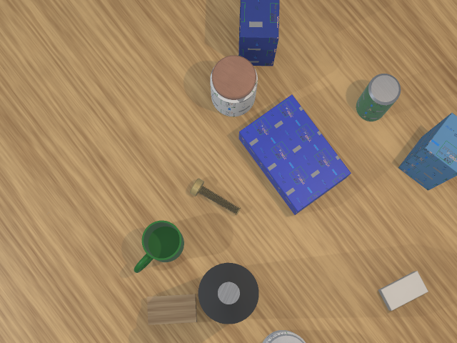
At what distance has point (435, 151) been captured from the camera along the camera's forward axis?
1.242 m

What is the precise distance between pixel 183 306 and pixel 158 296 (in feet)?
0.150

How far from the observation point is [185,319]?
53.88 inches

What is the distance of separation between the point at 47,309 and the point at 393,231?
0.615 m

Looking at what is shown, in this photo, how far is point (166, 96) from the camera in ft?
4.770

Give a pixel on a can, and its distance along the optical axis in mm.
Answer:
(378, 97), 1318 mm

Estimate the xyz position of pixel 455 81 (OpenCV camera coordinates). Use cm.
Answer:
(40.8, -16.1, 146.0)

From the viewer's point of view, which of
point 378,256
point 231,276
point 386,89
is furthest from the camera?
point 378,256

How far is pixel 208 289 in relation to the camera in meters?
1.146

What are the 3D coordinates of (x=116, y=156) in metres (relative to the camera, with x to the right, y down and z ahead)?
(-0.199, -0.027, 1.437)

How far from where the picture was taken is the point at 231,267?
116.4 cm

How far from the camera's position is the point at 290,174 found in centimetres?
136.8

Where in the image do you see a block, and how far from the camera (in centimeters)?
[403, 291], 137.7 centimeters

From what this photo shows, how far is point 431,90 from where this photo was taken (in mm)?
1458

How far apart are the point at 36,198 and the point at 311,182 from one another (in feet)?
1.579

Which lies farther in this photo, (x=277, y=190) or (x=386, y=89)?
(x=277, y=190)

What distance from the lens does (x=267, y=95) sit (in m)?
1.455

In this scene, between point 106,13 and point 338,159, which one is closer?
point 338,159

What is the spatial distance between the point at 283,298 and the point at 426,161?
339mm
